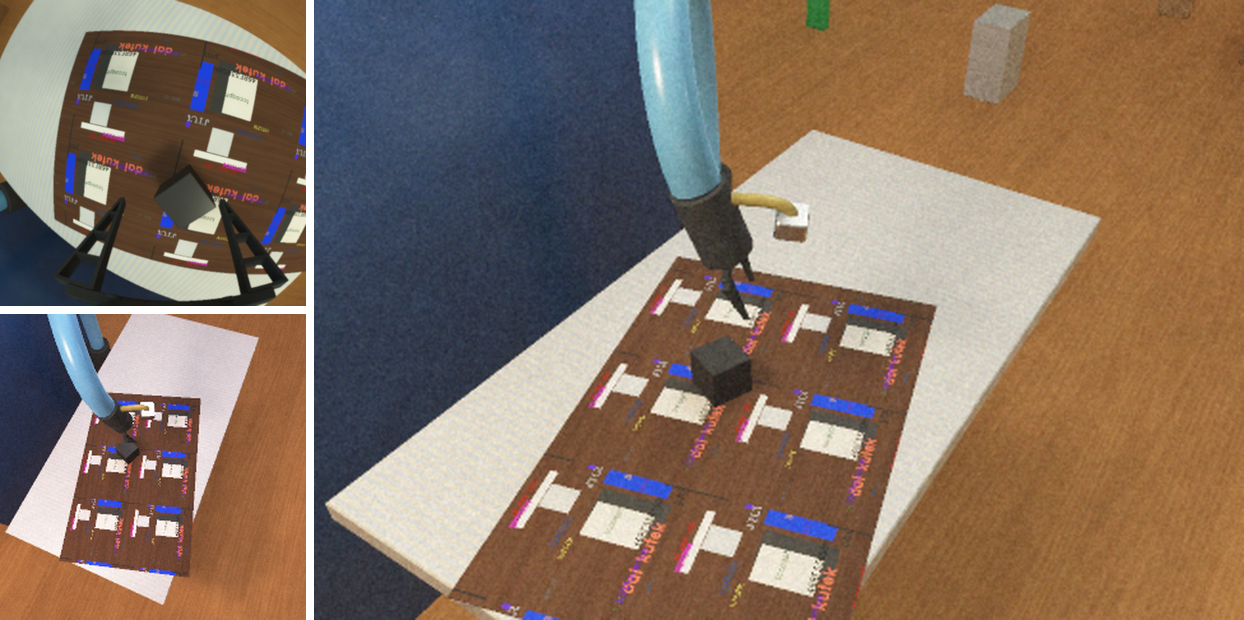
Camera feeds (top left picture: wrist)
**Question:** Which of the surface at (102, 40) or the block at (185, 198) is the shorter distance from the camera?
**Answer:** the block at (185, 198)

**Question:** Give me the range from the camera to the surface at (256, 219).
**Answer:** roughly 22.1 cm

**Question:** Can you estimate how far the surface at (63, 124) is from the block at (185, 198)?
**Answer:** roughly 23.9 cm

